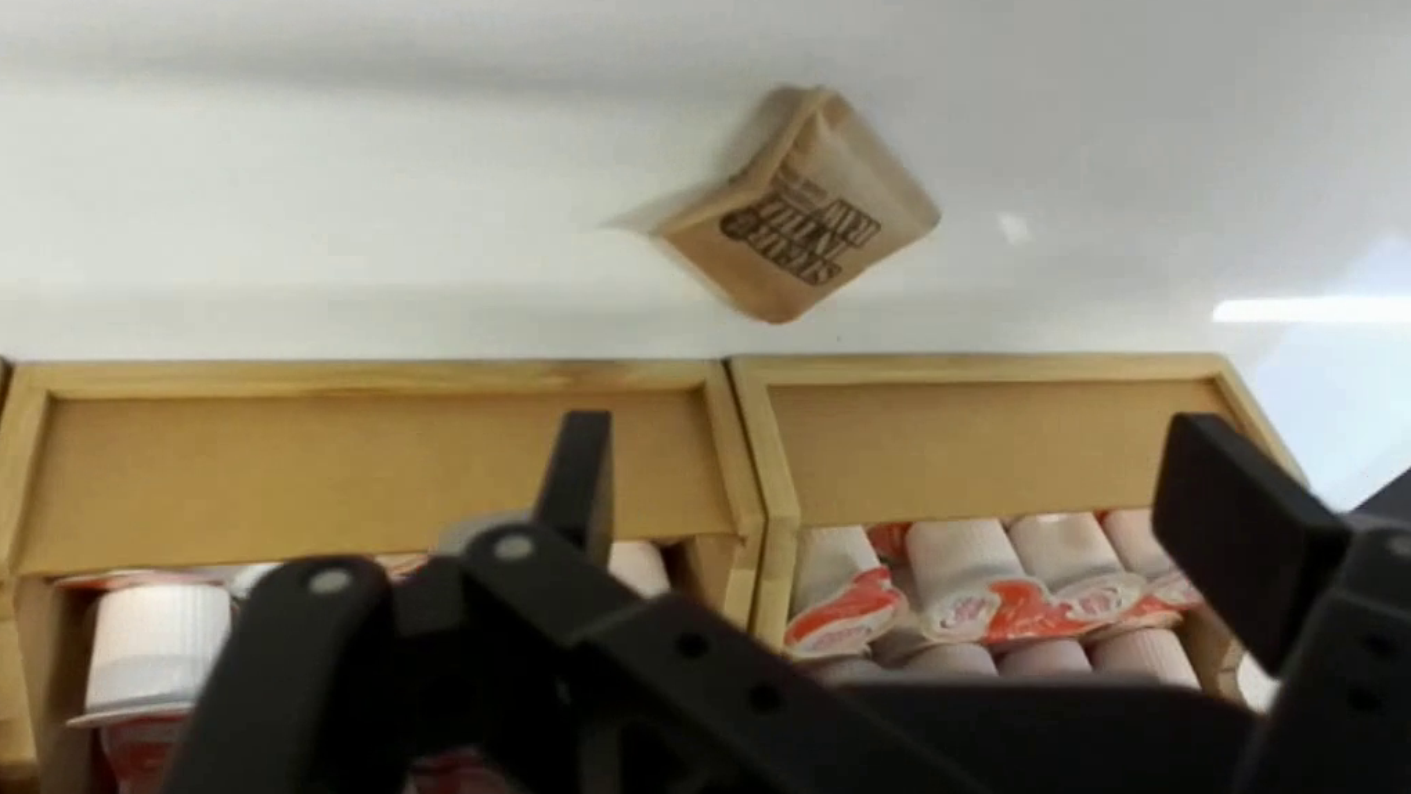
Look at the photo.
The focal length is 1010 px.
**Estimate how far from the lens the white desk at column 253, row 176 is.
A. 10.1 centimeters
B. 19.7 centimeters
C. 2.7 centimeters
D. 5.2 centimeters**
B

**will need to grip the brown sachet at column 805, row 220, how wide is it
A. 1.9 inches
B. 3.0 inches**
A

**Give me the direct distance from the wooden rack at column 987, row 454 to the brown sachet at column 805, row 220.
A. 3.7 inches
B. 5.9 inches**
A

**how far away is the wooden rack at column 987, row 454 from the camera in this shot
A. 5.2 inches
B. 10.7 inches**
B

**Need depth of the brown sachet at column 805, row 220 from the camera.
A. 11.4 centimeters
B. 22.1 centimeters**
B

